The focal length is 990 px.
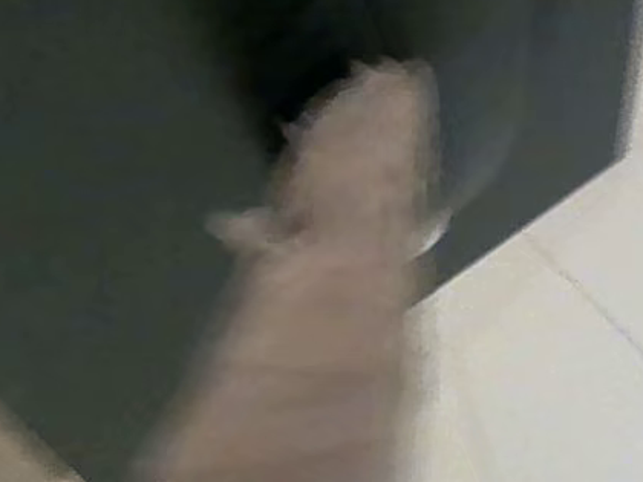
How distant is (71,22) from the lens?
0.143 metres

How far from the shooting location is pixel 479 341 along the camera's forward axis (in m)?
0.505

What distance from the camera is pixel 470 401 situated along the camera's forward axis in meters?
0.517

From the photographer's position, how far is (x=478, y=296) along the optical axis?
0.502m

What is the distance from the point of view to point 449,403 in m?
0.531

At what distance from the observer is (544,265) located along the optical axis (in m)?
0.464

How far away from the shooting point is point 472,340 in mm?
509

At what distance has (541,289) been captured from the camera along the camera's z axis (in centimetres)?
46.9

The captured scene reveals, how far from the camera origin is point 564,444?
474 mm
